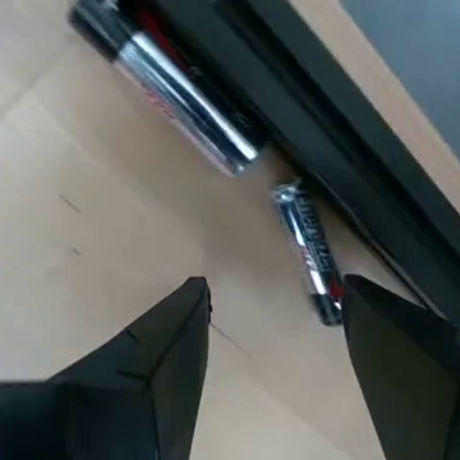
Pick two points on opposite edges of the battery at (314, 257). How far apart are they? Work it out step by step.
True size ≈ 4.3 cm
Endpoints: (287, 184), (339, 324)
Size in pixels = √((339 − 287)² + (324 − 184)²) = 149 px
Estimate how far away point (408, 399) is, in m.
0.074
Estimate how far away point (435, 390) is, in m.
0.066
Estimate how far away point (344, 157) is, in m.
0.099
